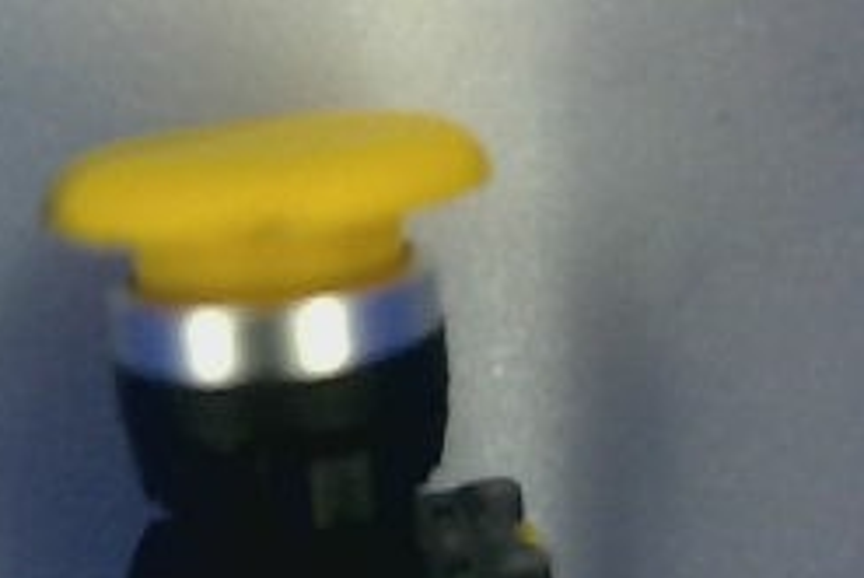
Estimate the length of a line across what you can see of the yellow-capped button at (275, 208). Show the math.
Actual span ≈ 3.8 cm
Endpoints: (62, 232), (473, 187)
Apparent span = √((473 − 62)² + (232 − 187)²) = 413 px
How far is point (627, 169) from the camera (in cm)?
16.6
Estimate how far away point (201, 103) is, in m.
0.17
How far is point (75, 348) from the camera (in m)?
0.18
